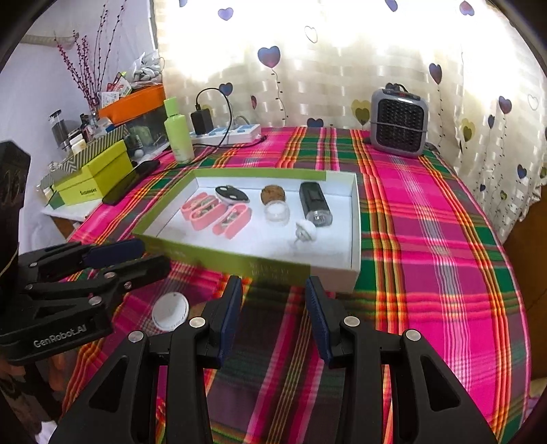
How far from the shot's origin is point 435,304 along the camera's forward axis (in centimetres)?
13.8

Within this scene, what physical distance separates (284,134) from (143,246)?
0.424 meters

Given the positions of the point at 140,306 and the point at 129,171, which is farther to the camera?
the point at 129,171

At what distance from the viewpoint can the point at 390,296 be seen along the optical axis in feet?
0.509

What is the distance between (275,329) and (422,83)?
65.7 centimetres

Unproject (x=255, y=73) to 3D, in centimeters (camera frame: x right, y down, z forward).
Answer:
(-4.6, -42.7, 45.9)

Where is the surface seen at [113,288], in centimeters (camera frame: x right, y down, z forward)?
(-8.8, 3.3, 8.9)

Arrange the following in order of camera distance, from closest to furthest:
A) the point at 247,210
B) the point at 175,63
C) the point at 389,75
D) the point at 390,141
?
the point at 247,210 → the point at 390,141 → the point at 389,75 → the point at 175,63

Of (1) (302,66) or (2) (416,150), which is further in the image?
(1) (302,66)

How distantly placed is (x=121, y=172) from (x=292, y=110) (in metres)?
0.498

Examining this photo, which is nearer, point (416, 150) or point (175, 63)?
point (416, 150)

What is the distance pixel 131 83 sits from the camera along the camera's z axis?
0.406m

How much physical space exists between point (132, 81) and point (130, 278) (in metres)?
0.648

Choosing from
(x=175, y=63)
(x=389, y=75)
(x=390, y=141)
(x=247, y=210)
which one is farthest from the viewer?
(x=175, y=63)

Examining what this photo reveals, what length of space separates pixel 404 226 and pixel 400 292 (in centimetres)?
9.1

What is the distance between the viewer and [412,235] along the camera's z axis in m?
0.200

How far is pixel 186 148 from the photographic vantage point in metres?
0.407

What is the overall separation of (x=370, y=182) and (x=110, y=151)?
581 mm

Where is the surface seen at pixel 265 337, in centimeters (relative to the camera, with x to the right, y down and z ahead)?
(-0.5, 8.4, 14.8)

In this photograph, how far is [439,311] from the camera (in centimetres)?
13.1

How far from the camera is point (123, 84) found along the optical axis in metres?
0.403

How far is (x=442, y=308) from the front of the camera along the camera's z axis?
0.435 ft

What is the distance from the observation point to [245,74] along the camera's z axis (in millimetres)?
477
